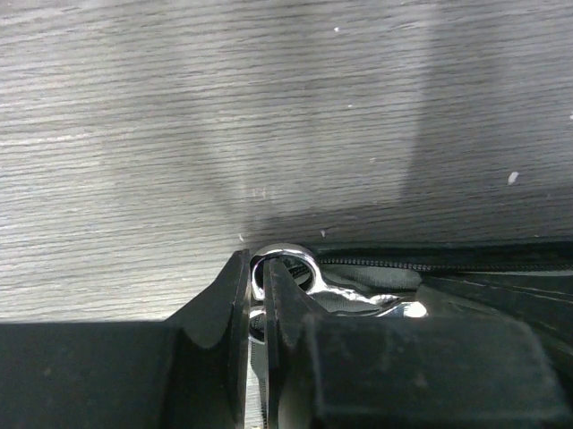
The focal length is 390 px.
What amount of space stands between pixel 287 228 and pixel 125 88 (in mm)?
81

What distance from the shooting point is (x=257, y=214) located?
0.16 metres

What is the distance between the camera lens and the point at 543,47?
0.14 metres

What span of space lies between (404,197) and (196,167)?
3.32 inches

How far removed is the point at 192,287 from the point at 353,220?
0.08 meters

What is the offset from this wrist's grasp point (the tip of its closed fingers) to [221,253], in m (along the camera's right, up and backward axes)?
(-0.015, 0.002, -0.015)

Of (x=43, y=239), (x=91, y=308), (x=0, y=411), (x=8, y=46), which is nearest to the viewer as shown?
(x=0, y=411)

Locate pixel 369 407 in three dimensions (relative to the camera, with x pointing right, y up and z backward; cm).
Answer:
(0.6, -1.5, -3.0)

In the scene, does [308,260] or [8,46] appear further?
[308,260]

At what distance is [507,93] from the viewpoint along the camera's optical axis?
0.14 metres

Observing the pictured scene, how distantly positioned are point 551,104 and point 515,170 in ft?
0.09

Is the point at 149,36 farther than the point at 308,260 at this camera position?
No

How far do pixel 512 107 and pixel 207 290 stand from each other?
12.9 cm

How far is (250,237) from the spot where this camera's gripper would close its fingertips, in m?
0.02

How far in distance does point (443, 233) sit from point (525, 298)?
2.65 inches

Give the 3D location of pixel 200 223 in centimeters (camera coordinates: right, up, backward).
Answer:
(-3.5, -0.4, -15.5)

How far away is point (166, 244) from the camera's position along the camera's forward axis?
158 millimetres

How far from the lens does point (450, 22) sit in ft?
0.42

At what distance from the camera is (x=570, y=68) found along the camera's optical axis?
143 millimetres

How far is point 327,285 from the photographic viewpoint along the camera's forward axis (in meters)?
0.17

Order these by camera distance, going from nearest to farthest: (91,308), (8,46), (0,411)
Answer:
(0,411)
(8,46)
(91,308)

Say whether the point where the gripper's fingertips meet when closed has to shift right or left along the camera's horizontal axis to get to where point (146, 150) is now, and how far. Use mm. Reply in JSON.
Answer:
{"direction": "left", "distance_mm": 38}

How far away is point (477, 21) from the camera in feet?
0.43

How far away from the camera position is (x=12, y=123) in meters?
0.12

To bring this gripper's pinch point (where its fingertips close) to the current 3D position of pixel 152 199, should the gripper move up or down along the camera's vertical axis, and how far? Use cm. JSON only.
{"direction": "up", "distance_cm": 2.4}

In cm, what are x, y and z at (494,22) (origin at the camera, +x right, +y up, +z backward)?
(6.8, 6.3, -13.1)

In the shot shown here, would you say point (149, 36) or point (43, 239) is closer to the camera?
point (149, 36)
